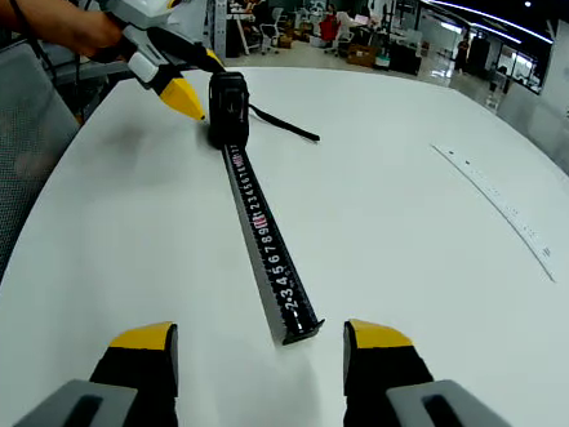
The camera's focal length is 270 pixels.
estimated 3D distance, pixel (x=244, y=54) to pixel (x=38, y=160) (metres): 4.600
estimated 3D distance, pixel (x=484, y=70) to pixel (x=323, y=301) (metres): 6.638
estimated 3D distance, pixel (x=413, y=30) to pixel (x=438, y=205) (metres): 6.491
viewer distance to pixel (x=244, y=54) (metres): 4.032
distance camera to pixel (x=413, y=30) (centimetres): 457.9
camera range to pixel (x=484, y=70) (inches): 162.2
